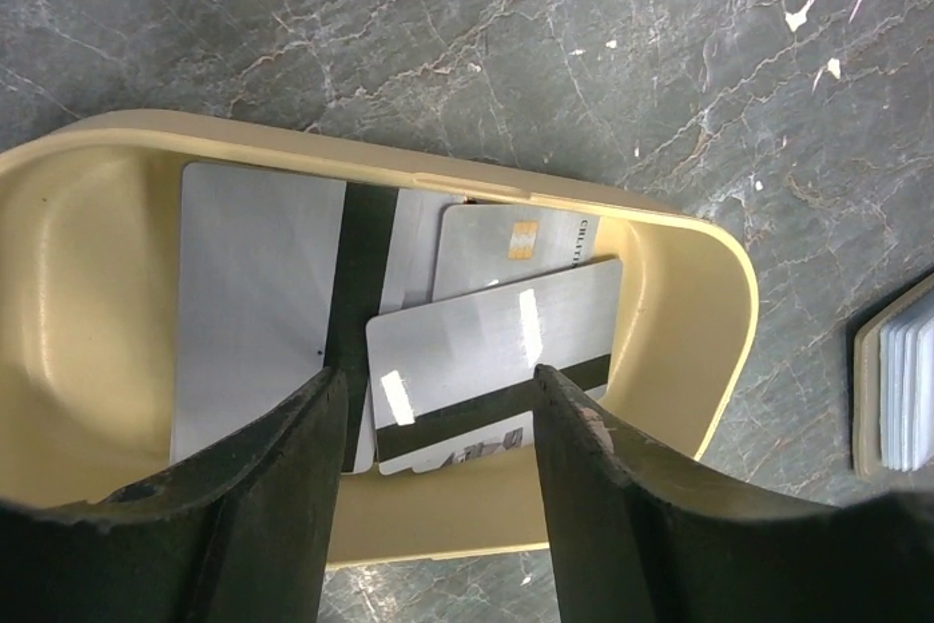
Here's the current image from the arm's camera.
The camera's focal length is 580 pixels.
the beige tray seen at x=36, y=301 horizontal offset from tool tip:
left by 94 millimetres
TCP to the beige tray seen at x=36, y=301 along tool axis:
6 millimetres
